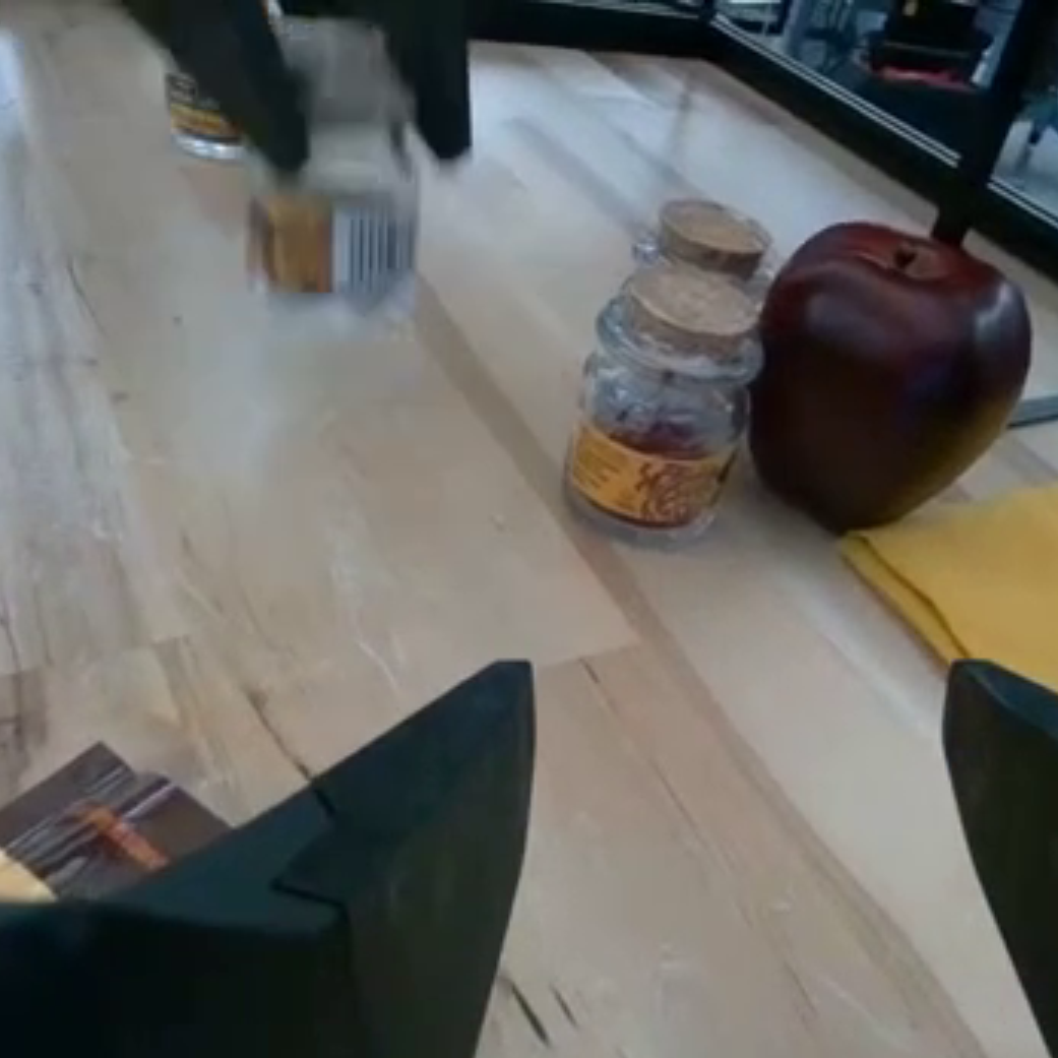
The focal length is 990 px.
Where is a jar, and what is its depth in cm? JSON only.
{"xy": [675, 361], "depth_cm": 21.6}
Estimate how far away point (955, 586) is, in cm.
25.2
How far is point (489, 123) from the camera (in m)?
0.46
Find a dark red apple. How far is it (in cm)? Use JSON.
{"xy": [891, 318], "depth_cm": 22.5}
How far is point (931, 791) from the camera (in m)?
0.21
